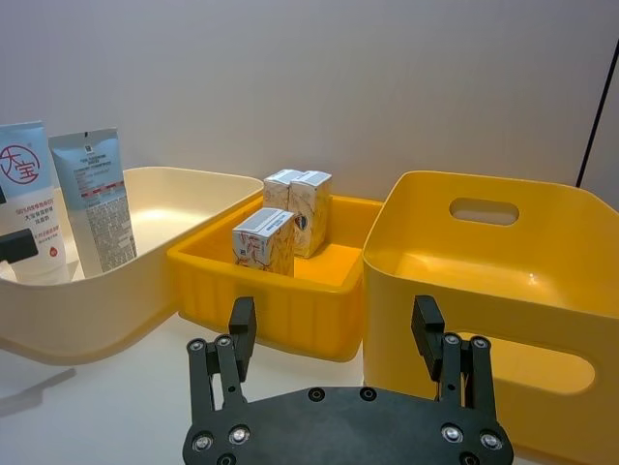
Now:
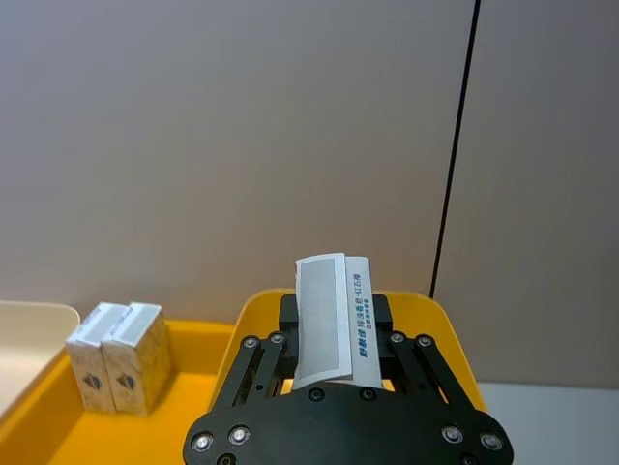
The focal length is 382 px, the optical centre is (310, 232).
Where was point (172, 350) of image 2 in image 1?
[330, 219]
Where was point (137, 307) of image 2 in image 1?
[313, 172]
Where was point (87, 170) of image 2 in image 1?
[298, 57]
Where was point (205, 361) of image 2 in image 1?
[355, 233]
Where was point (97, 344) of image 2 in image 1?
[287, 183]
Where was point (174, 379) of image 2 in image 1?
[327, 244]
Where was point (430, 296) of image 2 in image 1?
[576, 189]
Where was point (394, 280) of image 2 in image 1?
[540, 168]
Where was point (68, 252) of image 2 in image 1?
[265, 129]
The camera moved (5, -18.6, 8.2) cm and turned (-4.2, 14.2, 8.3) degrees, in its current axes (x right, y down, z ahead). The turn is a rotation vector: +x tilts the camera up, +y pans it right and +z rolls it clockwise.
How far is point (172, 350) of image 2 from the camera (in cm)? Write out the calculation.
Same point in image 1: (330, 219)
Lens distortion: small
With the camera's turn undone = (330, 219) rotated by (4.2, -14.2, -8.3) degrees = (230, 194)
Disparity in y = 194 - 350 = -156 px
Pixels from centre = 194 - 232 = -38 px
Depth = (focal length * move down - pixels from centre * move ahead) / disparity = (382 * (-18.6) - (-38) * 8.2) / (-156) = (-7105.2 - (-311.6)) / (-156) = -6793.6 / (-156) = 43.5 cm
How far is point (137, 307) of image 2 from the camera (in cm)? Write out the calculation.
Same point in image 1: (313, 172)
Lens distortion: small
With the camera's turn undone = (313, 172) rotated by (4.2, -14.2, -8.3) degrees = (205, 148)
Disparity in y = 148 - 307 = -159 px
Pixels from centre = 148 - 232 = -84 px
Depth = (focal length * move down - pixels from centre * move ahead) / disparity = (382 * (-18.6) - (-84) * 8.2) / (-159) = (-7105.2 - (-688.8)) / (-159) = -6416.4 / (-159) = 40.4 cm
